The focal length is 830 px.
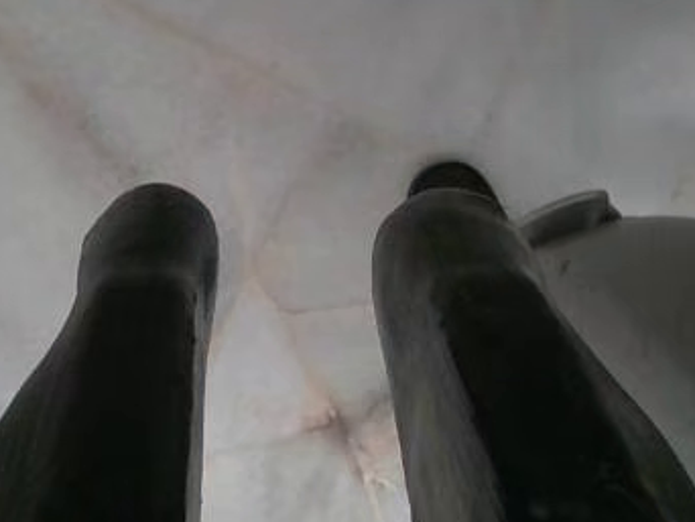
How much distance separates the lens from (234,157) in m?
0.61

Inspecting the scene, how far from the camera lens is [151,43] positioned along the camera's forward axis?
593 mm

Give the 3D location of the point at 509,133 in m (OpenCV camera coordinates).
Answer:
(0.114, -0.092, 0.606)

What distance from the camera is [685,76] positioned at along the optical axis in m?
0.60

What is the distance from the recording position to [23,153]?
608 mm

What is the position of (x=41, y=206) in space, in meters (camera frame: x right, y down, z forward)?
(-0.235, -0.042, 0.614)

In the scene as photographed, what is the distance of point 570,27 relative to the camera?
59.5cm

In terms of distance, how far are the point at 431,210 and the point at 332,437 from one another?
0.57 meters

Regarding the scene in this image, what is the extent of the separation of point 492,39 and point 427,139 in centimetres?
8.3

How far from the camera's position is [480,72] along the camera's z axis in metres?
0.60

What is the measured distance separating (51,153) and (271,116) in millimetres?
171

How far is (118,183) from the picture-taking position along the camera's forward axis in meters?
0.61

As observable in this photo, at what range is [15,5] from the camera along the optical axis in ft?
1.93

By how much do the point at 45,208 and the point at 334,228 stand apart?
0.727ft

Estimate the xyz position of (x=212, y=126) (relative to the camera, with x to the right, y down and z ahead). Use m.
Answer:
(-0.100, -0.100, 0.604)

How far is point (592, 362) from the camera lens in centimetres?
7.8

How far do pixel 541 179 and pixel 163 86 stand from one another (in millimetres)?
282

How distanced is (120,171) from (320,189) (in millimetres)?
151
